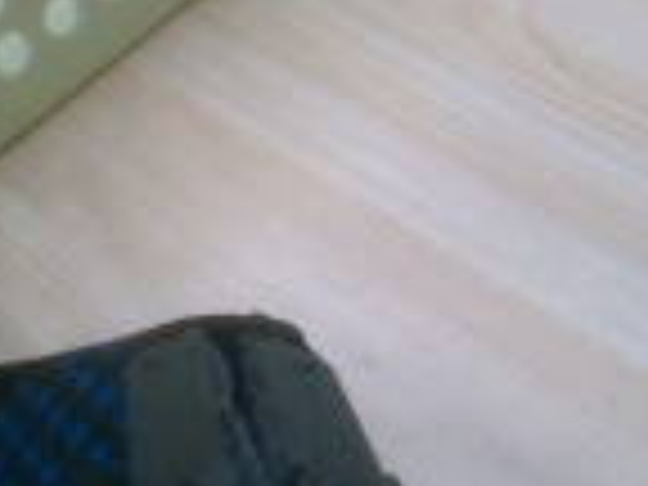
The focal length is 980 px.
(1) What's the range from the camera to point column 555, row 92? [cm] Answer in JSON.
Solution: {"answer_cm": 21.5}
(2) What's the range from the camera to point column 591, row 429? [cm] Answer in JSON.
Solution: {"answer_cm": 16.8}
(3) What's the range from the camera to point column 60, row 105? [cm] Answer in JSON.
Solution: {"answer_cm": 23.9}
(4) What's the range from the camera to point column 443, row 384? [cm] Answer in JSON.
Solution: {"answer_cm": 17.7}
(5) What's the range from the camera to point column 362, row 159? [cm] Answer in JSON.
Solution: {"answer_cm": 21.2}
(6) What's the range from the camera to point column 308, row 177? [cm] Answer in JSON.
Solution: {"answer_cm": 21.2}
